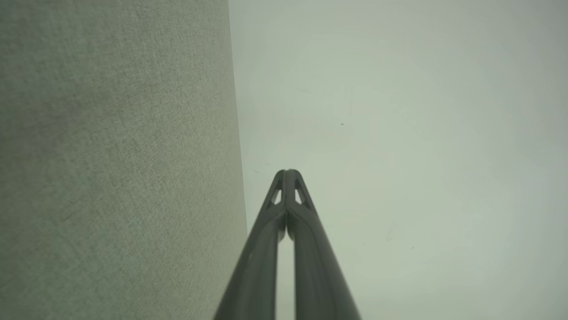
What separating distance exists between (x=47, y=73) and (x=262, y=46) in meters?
0.47

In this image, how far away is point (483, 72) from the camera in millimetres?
457

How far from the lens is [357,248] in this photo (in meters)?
0.74

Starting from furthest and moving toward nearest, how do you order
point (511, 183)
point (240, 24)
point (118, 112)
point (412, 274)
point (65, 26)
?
1. point (412, 274)
2. point (511, 183)
3. point (240, 24)
4. point (118, 112)
5. point (65, 26)

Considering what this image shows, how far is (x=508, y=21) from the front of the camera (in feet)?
1.32

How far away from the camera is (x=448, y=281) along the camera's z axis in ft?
2.49

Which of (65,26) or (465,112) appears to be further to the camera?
(465,112)

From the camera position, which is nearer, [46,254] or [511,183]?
[46,254]

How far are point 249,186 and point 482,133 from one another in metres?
0.65

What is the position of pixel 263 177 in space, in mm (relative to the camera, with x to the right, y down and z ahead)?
(-58, 74, 689)

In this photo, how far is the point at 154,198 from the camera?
14.6cm

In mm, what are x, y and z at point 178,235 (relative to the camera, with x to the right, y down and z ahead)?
(-87, 69, 180)

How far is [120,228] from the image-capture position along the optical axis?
12.3 centimetres

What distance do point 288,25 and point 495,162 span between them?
0.63 meters

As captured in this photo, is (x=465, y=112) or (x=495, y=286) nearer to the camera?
(x=465, y=112)

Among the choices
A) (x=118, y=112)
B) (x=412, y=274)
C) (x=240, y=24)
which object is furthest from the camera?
(x=412, y=274)

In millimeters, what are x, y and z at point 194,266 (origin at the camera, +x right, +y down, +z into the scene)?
(-88, 114, 218)

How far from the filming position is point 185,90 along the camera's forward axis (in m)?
0.17

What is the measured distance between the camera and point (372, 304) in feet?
2.87

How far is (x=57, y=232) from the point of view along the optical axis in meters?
0.09

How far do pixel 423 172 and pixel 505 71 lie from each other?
29.3cm

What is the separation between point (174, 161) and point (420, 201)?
2.298 ft

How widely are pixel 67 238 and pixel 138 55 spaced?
99 millimetres
